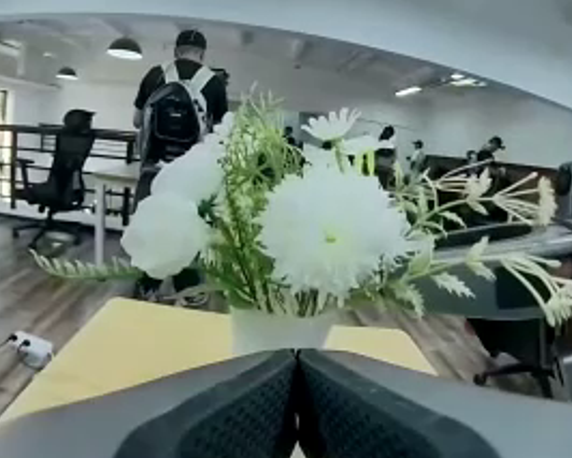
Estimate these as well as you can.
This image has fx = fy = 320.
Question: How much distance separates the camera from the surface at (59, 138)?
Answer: 7.7ft

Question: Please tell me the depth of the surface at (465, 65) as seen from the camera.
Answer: 10.5ft

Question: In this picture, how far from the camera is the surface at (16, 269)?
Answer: 7.1ft

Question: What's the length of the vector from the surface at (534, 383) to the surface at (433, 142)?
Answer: 15.1ft

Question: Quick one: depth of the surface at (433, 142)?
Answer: 17.7ft

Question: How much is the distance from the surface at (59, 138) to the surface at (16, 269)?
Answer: 3.7ft

